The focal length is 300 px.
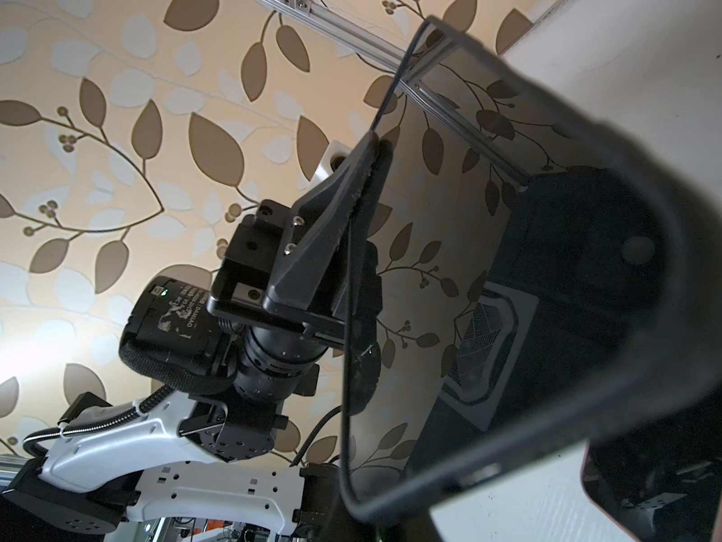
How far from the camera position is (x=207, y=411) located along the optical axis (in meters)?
0.248

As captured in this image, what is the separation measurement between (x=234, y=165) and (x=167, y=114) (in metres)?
0.151

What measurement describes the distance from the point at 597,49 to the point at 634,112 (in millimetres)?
115

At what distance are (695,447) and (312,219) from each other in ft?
0.803

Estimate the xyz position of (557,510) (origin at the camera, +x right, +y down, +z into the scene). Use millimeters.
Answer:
(154, 175, 232)

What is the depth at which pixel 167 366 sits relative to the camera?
20.6 cm

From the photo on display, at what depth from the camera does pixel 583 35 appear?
0.342m

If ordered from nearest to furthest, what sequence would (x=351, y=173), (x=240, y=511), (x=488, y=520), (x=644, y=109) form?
1. (x=351, y=173)
2. (x=644, y=109)
3. (x=488, y=520)
4. (x=240, y=511)

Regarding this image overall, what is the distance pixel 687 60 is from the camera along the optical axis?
0.722 ft

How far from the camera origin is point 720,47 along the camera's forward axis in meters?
0.201

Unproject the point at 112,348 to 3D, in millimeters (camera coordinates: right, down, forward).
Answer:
(-511, 150, 666)

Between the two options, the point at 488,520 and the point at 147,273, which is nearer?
the point at 488,520

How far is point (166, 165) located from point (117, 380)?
0.432 m

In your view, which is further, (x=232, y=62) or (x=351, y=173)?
(x=232, y=62)

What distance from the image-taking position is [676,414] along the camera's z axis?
17.1 centimetres

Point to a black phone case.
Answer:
(629, 375)

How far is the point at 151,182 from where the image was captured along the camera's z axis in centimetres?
64.3

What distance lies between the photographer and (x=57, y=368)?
25.70 inches
